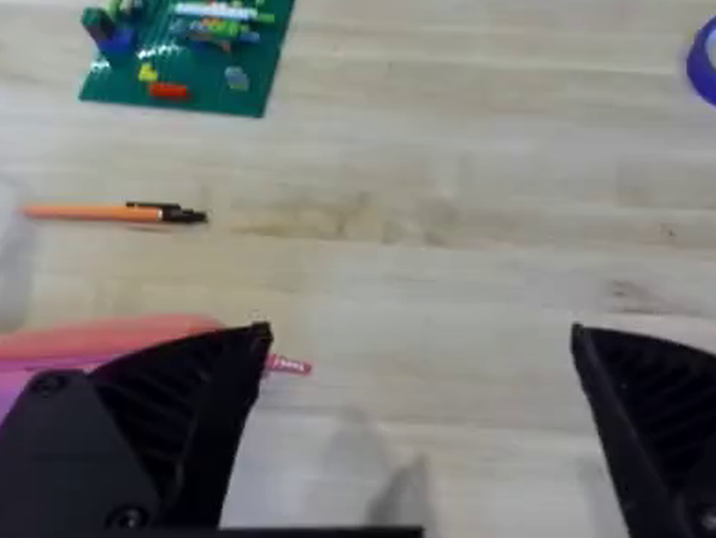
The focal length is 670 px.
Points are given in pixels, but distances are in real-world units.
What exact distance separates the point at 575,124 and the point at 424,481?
0.315 m

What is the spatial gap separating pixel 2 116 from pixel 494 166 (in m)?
0.418

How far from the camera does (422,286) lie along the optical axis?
50.1cm

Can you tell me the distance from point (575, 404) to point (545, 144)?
21.7 centimetres

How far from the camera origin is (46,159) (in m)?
0.578

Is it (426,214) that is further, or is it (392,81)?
(392,81)

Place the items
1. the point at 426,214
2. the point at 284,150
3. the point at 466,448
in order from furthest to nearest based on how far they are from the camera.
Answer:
the point at 284,150 > the point at 426,214 > the point at 466,448

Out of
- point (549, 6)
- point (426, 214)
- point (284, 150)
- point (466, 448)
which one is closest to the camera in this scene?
point (466, 448)

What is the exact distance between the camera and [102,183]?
1.850 feet

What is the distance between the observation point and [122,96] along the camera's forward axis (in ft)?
1.966

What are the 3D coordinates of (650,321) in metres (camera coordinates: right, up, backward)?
(0.213, -0.038, -0.473)

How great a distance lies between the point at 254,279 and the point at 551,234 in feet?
0.750

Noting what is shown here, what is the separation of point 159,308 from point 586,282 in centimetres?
31.7

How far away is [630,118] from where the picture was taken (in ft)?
1.803

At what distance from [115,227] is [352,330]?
0.681ft

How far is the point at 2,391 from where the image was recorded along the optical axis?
0.412 m

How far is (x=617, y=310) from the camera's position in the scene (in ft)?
1.570

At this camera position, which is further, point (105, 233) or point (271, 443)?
point (105, 233)

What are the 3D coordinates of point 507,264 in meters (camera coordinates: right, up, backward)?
(0.113, 0.003, -0.503)

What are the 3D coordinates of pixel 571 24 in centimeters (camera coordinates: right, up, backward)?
(19.3, 22.1, -59.8)

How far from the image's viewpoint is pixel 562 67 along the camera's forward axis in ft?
1.897

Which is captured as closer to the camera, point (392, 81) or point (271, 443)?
point (271, 443)

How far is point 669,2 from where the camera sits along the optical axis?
0.601m
